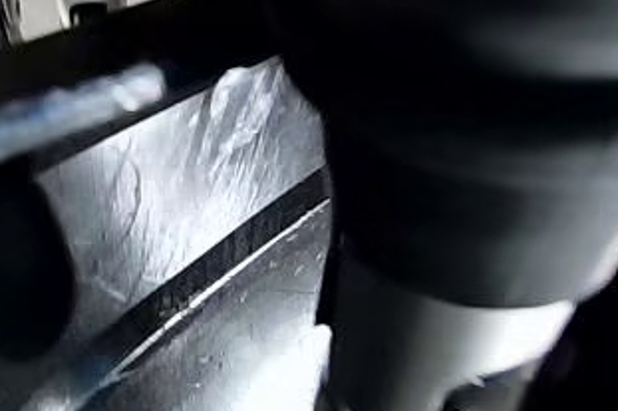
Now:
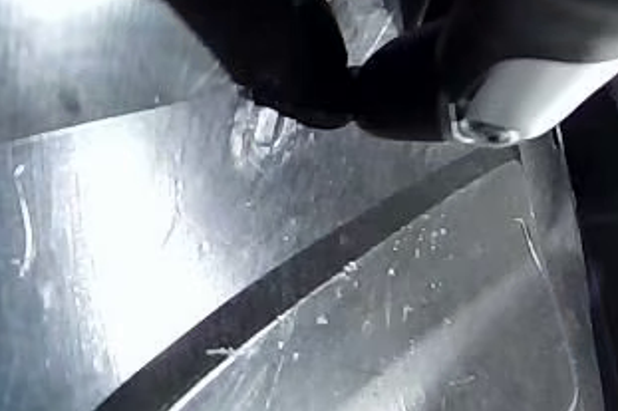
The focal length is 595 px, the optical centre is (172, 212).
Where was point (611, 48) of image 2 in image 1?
moved
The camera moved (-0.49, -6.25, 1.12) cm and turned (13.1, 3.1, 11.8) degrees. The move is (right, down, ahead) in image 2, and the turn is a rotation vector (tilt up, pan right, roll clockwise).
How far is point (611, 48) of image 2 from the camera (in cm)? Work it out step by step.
In image 1: it moved, so can't triangulate
Depth by eye ~ 6.4 cm
